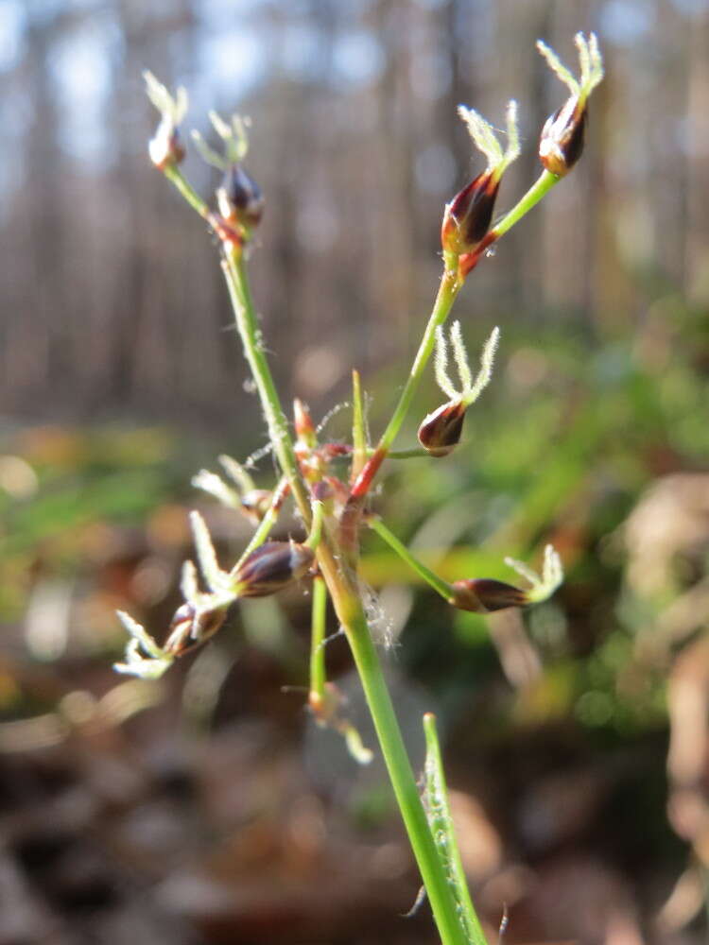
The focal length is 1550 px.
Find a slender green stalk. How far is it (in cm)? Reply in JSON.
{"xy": [446, 306], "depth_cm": 6.0}
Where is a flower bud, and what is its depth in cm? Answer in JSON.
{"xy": [575, 107], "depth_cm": 6.1}
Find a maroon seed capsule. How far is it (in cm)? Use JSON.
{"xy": [470, 214], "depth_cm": 6.1}
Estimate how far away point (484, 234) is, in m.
0.061
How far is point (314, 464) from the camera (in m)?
0.065
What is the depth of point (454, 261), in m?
0.061
